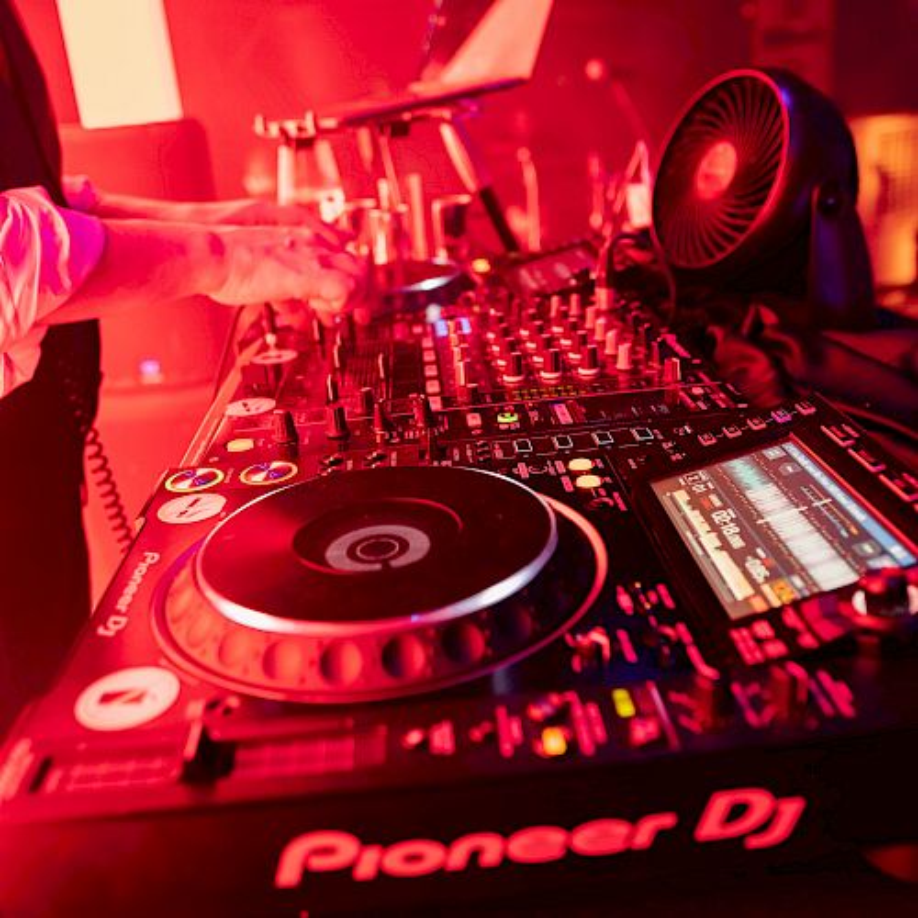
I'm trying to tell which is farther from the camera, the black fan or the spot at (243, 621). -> The black fan
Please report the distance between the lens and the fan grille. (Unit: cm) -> 112.7 cm
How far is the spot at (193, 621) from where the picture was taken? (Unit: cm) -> 70.8 cm
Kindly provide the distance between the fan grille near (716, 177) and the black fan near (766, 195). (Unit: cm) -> 7.2 cm
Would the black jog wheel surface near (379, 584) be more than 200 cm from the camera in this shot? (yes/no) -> No
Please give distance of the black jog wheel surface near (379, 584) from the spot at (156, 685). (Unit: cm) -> 12.2 cm
